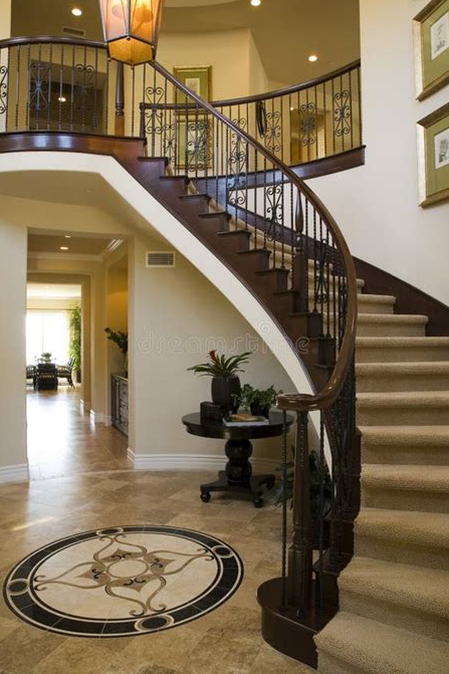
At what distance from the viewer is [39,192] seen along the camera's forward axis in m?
5.06

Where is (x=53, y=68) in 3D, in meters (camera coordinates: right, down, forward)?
(-2.83, -4.44, 7.92)

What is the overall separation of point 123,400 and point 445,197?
5657mm

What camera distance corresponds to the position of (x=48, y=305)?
60.0 feet

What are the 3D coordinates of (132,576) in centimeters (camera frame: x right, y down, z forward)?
(-58, 150, 299)

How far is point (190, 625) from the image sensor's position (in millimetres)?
2488

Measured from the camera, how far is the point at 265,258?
3.86 m

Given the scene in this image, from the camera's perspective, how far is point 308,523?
7.19 ft

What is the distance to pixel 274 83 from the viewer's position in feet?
29.2

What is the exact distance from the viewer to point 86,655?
2.24 meters

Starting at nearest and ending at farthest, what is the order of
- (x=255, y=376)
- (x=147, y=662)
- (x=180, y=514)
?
(x=147, y=662) → (x=180, y=514) → (x=255, y=376)

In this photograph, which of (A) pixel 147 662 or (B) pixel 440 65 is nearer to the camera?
(A) pixel 147 662

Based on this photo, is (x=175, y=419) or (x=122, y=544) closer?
(x=122, y=544)

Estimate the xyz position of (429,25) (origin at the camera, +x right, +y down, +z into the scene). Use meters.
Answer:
(1.75, -2.66, 4.05)

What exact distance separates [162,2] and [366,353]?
2.50 metres

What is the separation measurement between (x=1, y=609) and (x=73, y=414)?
755 centimetres

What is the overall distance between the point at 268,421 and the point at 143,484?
5.26 ft

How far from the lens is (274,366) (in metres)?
5.52

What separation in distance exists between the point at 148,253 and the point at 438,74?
3395mm

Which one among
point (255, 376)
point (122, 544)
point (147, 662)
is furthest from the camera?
point (255, 376)

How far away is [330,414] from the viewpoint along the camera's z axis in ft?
7.68

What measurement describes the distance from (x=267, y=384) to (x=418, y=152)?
9.29ft

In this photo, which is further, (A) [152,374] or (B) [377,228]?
(A) [152,374]
